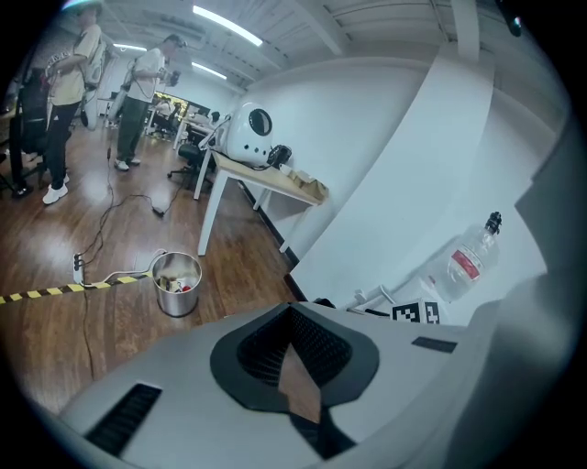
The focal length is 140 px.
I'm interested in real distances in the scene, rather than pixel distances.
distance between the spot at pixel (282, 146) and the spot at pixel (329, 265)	1.5 metres
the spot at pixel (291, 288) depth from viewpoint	1.2 metres
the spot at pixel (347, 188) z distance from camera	1.2 metres
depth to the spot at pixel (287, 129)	1.8 metres
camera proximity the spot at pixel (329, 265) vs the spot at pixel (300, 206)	the spot at pixel (329, 265)
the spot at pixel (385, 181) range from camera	0.7 metres
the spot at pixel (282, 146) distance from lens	1.6 metres
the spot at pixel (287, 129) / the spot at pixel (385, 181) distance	1.8 metres
